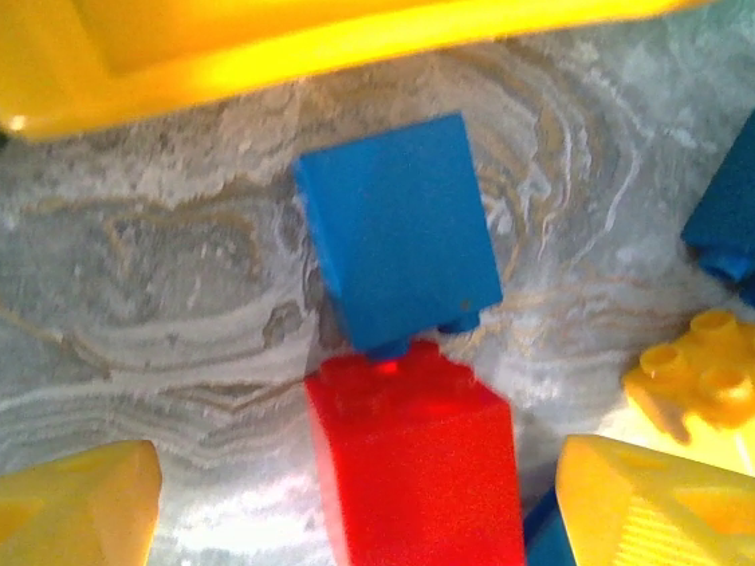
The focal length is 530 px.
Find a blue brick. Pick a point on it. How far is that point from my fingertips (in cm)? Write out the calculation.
Where the fingertips would meet: at (355, 467), depth ≈ 9.3 cm
Blue brick: at (397, 235), depth ≈ 9.7 cm
Forward = object depth − fingertip depth = 9.7 − 9.3 = 0.4 cm
Right of the fingertips ≈ 0.8 cm
Down from the fingertips ≈ -4.1 cm
Straight-line distance = √(forward² + right² + down²) = √(0.4² + 0.8² + (-4.1)²) = 4.2 cm
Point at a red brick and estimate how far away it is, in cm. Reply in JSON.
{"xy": [409, 476], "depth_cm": 9.0}
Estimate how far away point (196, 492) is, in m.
0.111
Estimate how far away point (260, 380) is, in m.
0.111
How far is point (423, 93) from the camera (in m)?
0.110
